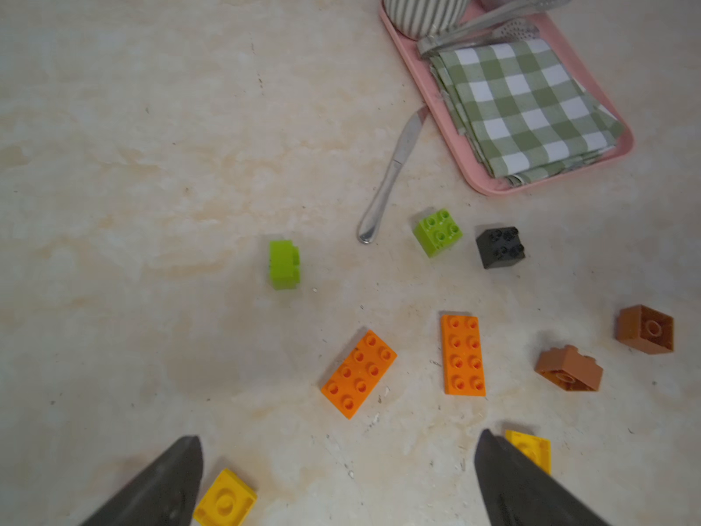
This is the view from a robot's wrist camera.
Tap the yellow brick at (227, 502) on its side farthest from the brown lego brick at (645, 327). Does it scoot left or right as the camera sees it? right
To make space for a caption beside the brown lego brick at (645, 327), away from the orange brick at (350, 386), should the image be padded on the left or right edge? right
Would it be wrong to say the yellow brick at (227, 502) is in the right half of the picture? yes
